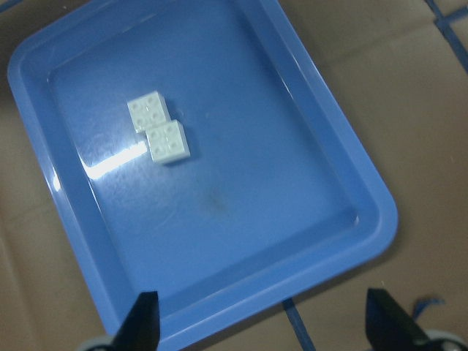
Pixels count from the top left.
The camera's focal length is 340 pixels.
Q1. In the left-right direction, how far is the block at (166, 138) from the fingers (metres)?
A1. left by 0.077

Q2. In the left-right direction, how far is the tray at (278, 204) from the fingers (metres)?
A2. right by 0.027

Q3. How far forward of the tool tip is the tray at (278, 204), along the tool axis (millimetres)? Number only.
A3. 155

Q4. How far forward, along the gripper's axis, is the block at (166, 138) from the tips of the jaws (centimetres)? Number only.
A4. 16.5

